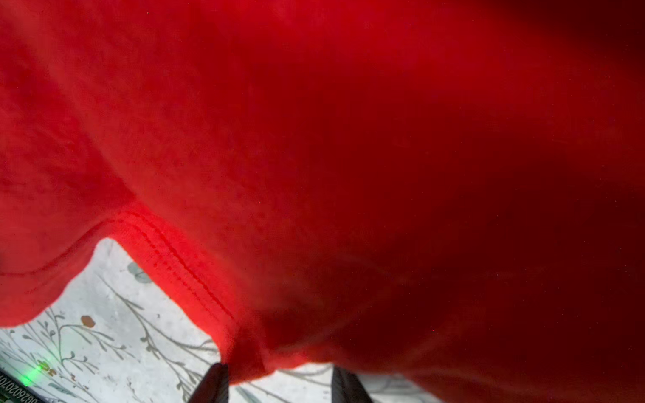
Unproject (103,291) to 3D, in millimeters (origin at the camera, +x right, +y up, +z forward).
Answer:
(-95, -36, 109)

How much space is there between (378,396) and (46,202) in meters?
0.108

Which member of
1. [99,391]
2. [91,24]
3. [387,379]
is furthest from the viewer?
[99,391]

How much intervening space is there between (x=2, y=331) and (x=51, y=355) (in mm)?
46

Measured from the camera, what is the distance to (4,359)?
0.602 ft

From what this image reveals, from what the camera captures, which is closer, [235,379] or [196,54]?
[196,54]

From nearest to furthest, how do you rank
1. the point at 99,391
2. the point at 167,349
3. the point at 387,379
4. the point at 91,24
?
1. the point at 91,24
2. the point at 387,379
3. the point at 167,349
4. the point at 99,391

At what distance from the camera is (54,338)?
0.466 ft

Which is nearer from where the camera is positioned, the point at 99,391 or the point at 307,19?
the point at 307,19

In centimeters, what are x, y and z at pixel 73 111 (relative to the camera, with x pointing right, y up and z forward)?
(-5.6, 1.9, 5.7)

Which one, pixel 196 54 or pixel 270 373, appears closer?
pixel 196 54

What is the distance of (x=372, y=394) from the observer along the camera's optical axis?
0.094 m

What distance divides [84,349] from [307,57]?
0.184 m

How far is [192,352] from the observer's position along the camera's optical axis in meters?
0.111

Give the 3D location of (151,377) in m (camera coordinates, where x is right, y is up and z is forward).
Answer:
(-0.086, -0.083, 0.130)

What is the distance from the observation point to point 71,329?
132 mm

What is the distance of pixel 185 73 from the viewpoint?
2.09 inches

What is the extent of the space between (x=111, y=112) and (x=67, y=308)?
12.7 centimetres

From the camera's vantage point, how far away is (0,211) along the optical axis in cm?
5.4

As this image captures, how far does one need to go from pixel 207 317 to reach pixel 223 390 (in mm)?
25

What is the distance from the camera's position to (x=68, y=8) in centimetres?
4.9

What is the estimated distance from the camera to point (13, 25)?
4.9cm
